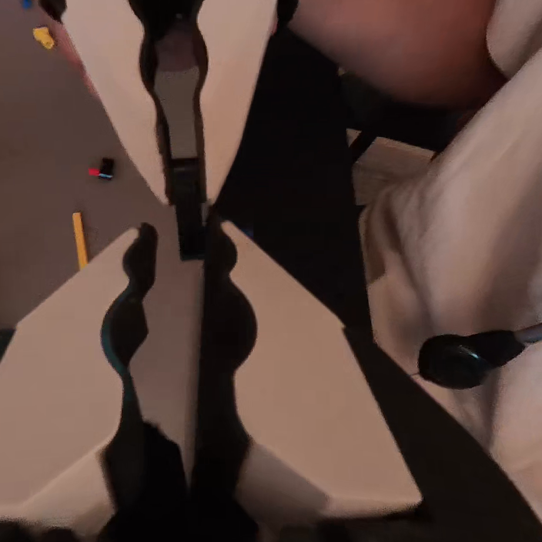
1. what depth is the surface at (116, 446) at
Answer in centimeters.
About 6.8 cm.
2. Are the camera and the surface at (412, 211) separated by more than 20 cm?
Yes
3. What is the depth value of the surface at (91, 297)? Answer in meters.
0.099 m, roughly.
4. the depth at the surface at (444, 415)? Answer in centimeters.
It's about 8.4 cm away.
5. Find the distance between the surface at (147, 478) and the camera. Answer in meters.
About 0.215 m.
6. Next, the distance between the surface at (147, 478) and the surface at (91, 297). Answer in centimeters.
I get 15.1 cm.
